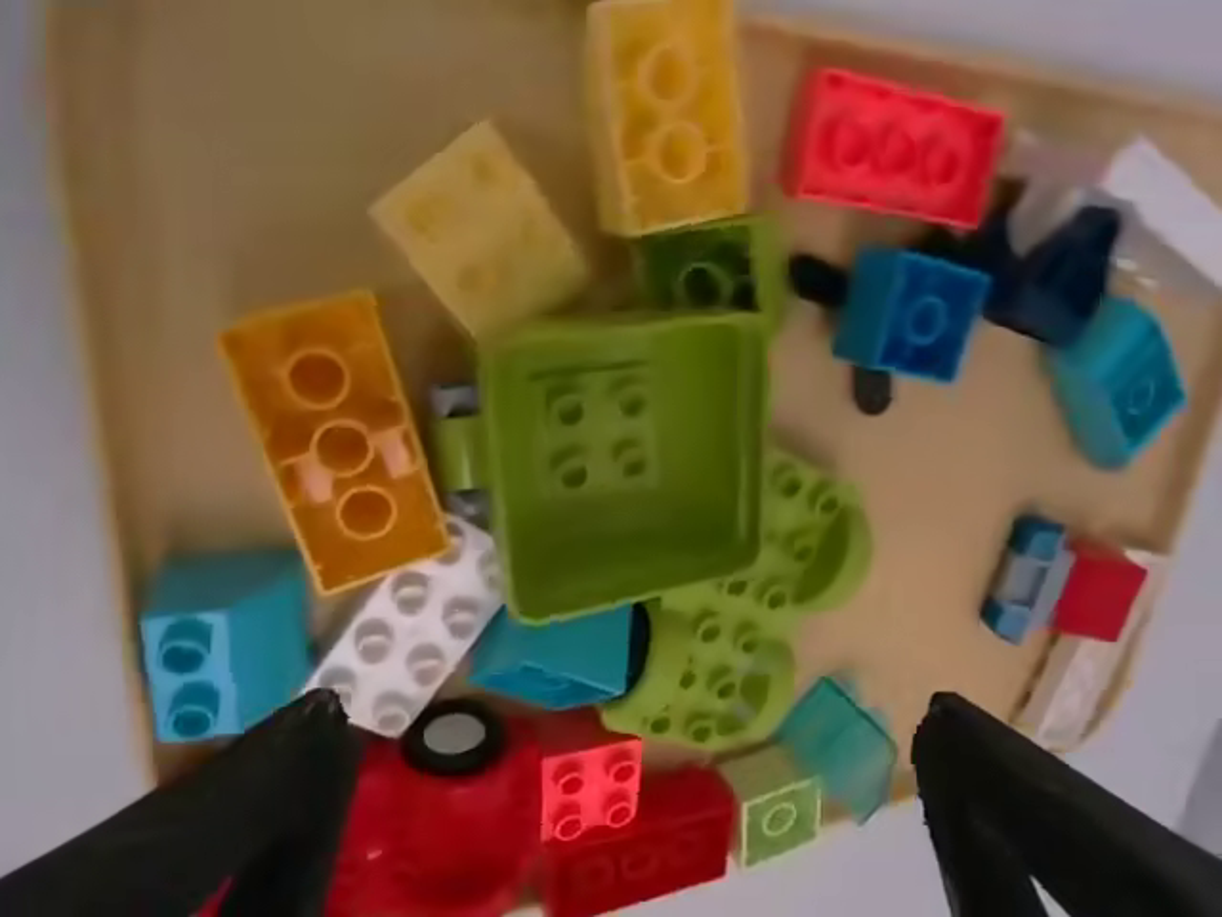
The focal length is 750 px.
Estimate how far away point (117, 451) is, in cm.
17.3
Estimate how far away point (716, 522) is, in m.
0.193
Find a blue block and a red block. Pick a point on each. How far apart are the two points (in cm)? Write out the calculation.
Blue block: pixel (226, 616), depth ≈ 16.7 cm
Red block: pixel (875, 144), depth ≈ 20.8 cm
Offset across the image ≈ 20.2 cm
Depth offset = 20.8 - 16.7 = 4.1 cm
Total distance = √(offset across the image² + depth offset²) = √(20.2² + 4.1²) = 20.6 cm
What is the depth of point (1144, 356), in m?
0.260
